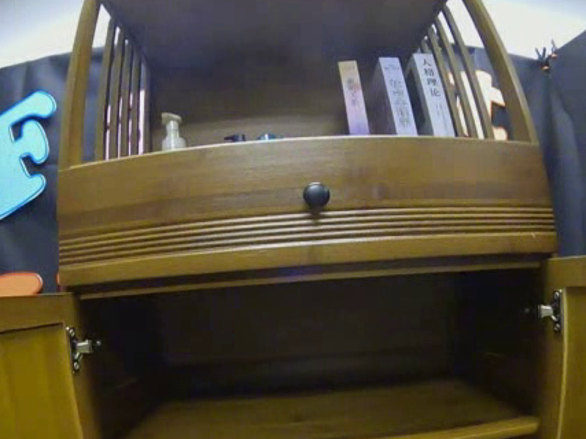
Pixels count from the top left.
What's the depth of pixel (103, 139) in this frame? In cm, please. Approximately 55.9cm
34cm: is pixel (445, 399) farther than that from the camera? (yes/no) Yes
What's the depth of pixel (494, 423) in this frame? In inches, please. Approximately 16.6in
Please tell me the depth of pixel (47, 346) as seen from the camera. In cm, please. Approximately 35.2cm
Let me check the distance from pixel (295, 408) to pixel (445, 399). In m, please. Approximately 0.220m
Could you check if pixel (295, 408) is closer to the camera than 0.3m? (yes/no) No
